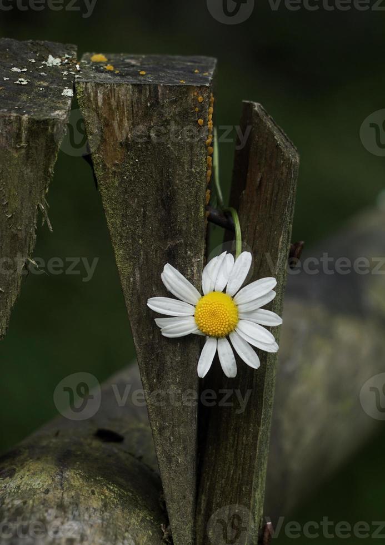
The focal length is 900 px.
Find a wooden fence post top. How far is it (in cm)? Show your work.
Position in the image: (148, 69)
Edges: (81, 66), (214, 70)
Size in the image = √((214 - 81)² + (70 - 66)²) = 133 px
Actual size ≈ 4.7 cm
Depth = focal length × actual size / size in the image = 900 × 4.7 / 133 = 31.8 cm
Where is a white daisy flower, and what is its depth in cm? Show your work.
Position in the image: (220, 312)
Edges: (163, 282), (277, 345)
Size in the image = √((277 - 163)² + (345 - 282)²) = 130 px
Actual size ≈ 4.2 cm
Depth = focal length × actual size / size in the image = 900 × 4.2 / 130 = 29.1 cm
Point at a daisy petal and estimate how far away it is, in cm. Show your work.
Position in the image: (170, 306)
Edges: (147, 302), (194, 311)
Size in the image = √((194 - 147)² + (311 - 302)²) = 48 px
Actual size ≈ 1.5 cm
Depth = focal length × actual size / size in the image = 900 × 1.5 / 48 = 28.1 cm
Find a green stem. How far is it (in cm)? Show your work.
Position in the image: (220, 196)
Edges: (214, 129), (238, 256)
Size in the image = √((238 - 214)² + (256 - 129)²) = 129 px
Actual size ≈ 4.5 cm
Depth = focal length × actual size / size in the image = 900 × 4.5 / 129 = 31.4 cm
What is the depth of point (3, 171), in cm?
27.6
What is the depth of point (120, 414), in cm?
39.6
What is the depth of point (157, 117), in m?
0.283
